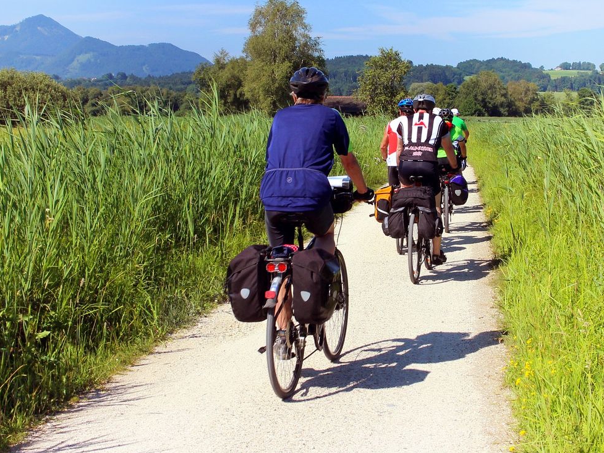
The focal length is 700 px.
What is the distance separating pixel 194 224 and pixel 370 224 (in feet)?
17.4

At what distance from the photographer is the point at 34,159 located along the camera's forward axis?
19.7ft

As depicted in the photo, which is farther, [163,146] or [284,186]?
[163,146]

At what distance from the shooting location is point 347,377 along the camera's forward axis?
5081mm

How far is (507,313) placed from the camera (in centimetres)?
607

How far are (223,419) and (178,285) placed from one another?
9.48 ft

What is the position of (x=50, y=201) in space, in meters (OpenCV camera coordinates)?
(-1.97, -0.20, 5.50)

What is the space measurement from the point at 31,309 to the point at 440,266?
18.2ft

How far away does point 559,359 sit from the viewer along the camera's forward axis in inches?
162

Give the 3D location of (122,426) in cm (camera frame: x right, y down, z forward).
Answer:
(-108, 119, 421)

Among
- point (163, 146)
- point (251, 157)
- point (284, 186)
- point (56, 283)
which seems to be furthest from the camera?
point (251, 157)

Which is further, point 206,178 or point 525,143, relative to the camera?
point 525,143

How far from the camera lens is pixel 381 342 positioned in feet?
19.1

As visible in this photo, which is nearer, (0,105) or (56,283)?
(56,283)

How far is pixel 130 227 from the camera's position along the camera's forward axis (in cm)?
640

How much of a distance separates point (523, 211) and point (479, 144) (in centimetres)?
2495

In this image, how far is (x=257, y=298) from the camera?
4.38 metres

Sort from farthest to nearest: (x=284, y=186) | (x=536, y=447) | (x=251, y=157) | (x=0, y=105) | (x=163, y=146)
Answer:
(x=251, y=157)
(x=163, y=146)
(x=0, y=105)
(x=284, y=186)
(x=536, y=447)

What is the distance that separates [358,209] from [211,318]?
8.63 meters

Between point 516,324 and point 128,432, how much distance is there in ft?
9.94

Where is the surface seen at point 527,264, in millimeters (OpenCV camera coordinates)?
(2111, 352, 6558)

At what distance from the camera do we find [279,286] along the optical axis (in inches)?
174

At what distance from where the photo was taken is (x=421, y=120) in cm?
813
